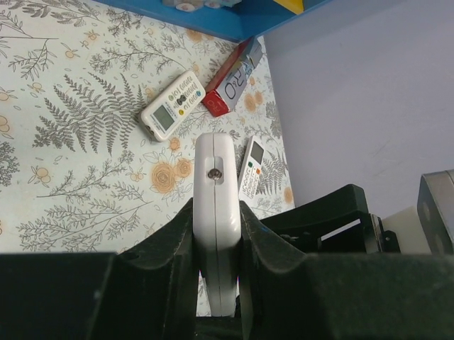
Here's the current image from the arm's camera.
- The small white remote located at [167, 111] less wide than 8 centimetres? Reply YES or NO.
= YES
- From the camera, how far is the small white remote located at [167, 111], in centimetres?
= 38.6
